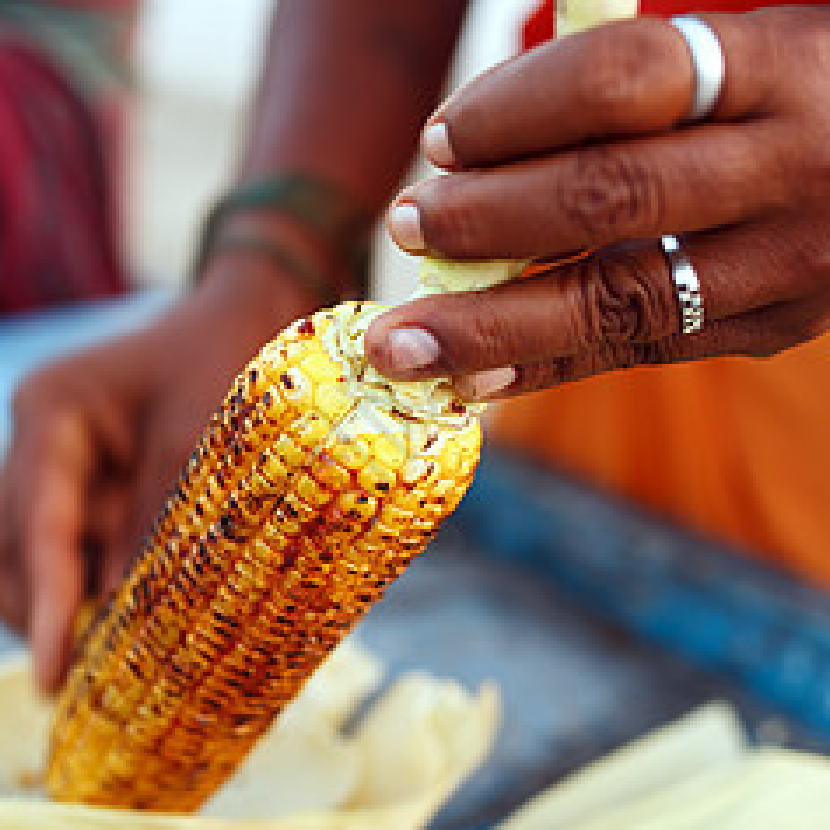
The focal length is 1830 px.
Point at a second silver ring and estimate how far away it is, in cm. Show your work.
Position in the image: (684, 285)
Edge pixels: (670, 236), (698, 330)
Apparent size = √((698 − 670)² + (330 − 236)²) = 98 px
Real size ≈ 2.0 cm
Distance = focal length × real size / apparent size = 1830 × 2.0 / 98 = 37.3 cm
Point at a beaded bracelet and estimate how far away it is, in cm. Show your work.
Position in the image: (309, 215)
Edge pixels: (215, 208), (369, 253)
Apparent size = √((369 − 215)² + (253 − 208)²) = 160 px
Real size ≈ 5.2 cm
Distance = focal length × real size / apparent size = 1830 × 5.2 / 160 = 59.5 cm
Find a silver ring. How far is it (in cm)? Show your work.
Position in the image: (702, 64)
Edge pixels: (695, 15), (709, 113)
Apparent size = √((709 − 695)² + (113 − 15)²) = 99 px
Real size ≈ 1.8 cm
Distance = focal length × real size / apparent size = 1830 × 1.8 / 99 = 33.3 cm
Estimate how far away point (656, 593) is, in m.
0.674
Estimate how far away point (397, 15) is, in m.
0.612
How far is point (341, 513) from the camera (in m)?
0.400
